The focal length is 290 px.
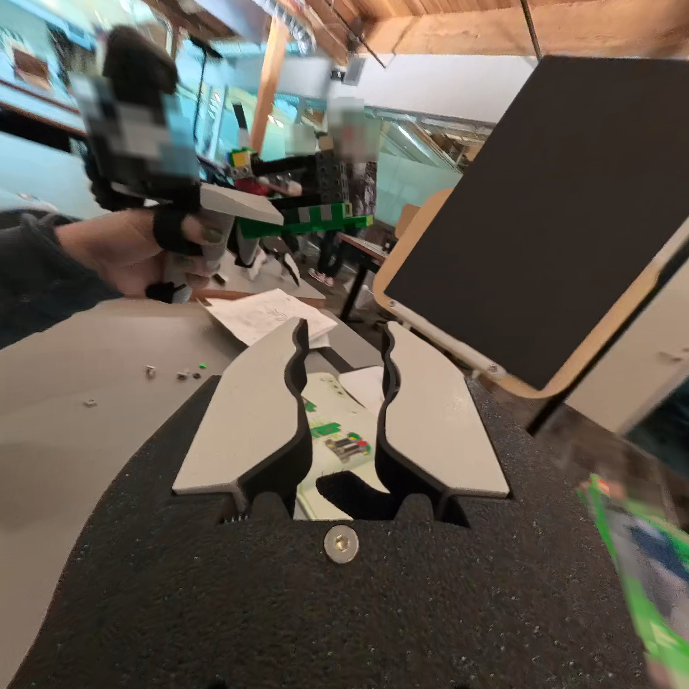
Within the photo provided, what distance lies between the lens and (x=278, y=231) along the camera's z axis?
0.211m

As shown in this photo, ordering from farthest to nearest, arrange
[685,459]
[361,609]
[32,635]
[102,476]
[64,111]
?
[685,459] → [64,111] → [102,476] → [32,635] → [361,609]

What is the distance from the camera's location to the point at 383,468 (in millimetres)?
74

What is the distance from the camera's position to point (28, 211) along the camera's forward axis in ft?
1.677

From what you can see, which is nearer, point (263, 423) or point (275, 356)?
point (263, 423)

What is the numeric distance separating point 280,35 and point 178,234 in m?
5.747

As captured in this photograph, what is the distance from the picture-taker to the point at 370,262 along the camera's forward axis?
7.177 ft

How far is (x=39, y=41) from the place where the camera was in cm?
366.8

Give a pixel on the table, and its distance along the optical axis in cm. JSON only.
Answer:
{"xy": [74, 372], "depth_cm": 33.6}

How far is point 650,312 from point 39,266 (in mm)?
4008

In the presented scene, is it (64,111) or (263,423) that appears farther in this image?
(64,111)

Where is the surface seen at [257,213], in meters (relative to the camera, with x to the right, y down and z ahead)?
(-0.059, -0.089, 0.196)

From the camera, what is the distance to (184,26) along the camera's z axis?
4.925 metres

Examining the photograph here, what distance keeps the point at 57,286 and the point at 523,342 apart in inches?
19.44

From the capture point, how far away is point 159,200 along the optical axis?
20.5 cm

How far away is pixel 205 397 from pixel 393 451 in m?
0.055

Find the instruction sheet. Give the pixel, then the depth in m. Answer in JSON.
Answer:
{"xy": [336, 429], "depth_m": 0.397}

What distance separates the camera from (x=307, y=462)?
0.258 feet

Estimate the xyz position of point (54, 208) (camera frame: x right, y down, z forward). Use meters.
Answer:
(-0.630, -0.296, 0.629)
